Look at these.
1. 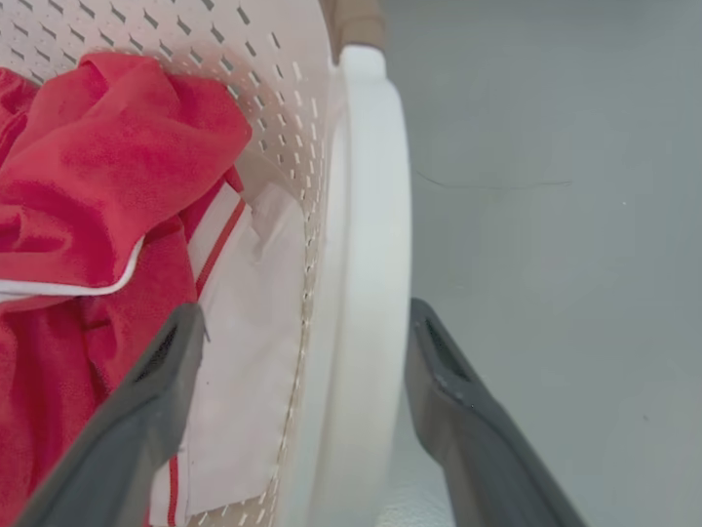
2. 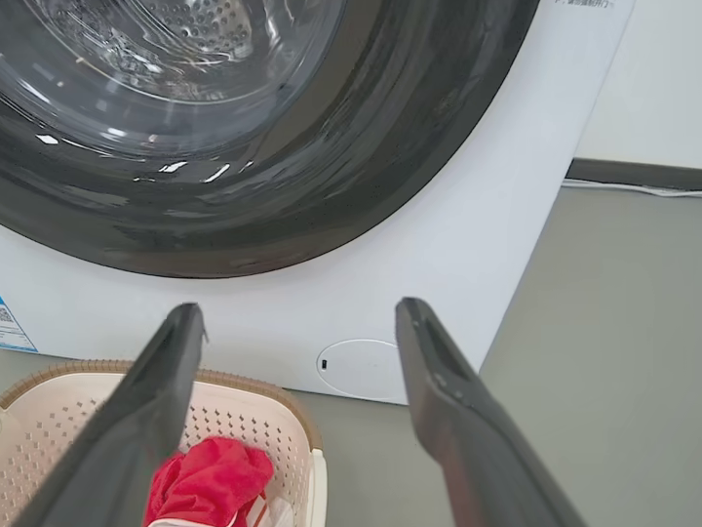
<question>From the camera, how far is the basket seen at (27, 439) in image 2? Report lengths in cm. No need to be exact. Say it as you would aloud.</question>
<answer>Forty-five centimetres.</answer>
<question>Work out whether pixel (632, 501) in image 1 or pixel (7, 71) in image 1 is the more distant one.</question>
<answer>Pixel (632, 501) in image 1.</answer>
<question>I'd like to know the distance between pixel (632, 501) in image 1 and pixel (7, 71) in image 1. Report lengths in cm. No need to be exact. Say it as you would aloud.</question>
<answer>Thirty-three centimetres.</answer>
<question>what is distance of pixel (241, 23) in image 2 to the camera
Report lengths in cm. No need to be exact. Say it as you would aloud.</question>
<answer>Thirty-four centimetres.</answer>
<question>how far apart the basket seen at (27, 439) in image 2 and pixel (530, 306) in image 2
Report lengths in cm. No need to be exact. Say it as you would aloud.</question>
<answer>Sixty-seven centimetres.</answer>
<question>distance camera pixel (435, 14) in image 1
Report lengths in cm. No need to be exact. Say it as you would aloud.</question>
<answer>Twenty-five centimetres.</answer>
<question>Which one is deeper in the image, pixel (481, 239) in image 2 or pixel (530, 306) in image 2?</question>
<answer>Pixel (530, 306) in image 2.</answer>
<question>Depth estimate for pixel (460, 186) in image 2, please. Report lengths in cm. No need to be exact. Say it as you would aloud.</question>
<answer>Thirty-seven centimetres.</answer>
